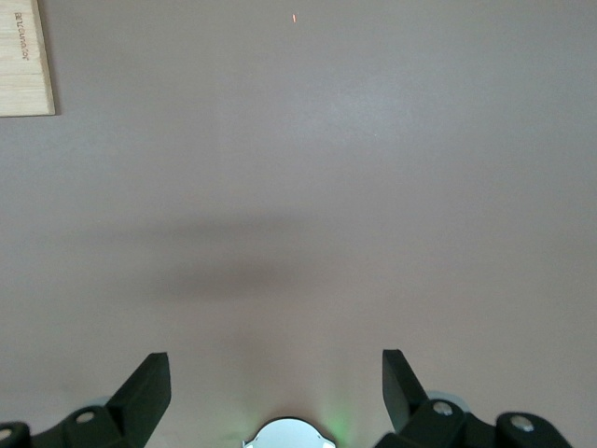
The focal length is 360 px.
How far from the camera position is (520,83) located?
0.596m

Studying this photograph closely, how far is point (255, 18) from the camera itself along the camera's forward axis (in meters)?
0.584

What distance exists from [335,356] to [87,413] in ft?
2.111

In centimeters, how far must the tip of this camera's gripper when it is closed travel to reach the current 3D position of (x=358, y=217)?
50.2

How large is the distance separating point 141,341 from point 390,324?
484 mm

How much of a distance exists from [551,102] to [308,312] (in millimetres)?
558

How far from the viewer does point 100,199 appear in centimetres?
64.8

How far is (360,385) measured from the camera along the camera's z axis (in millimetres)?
713

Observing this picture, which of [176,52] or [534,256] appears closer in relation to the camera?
[176,52]

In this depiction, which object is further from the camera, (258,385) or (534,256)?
(258,385)

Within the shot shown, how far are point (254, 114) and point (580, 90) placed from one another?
1.797ft

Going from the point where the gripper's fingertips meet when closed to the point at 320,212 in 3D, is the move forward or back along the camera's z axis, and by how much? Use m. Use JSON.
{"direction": "forward", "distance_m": 0.482}

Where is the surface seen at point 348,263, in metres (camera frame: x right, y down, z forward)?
(0.087, 0.070, 0.664)

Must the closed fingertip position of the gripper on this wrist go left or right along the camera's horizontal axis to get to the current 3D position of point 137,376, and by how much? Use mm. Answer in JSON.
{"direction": "left", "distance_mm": 47}

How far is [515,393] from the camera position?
710 mm

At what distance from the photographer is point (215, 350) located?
2.308ft

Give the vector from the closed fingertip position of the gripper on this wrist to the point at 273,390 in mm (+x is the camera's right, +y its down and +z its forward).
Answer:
(-43, 271, 555)

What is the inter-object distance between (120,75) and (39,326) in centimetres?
50.4

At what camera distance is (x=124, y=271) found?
674mm

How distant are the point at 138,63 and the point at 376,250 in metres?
0.521

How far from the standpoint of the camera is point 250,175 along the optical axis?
2.085ft

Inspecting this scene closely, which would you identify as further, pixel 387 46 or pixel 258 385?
pixel 258 385

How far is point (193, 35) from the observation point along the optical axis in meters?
0.591

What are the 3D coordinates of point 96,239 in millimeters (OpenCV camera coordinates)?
(-377, 26, 662)

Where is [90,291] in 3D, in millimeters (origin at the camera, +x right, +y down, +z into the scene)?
(-400, 126, 683)
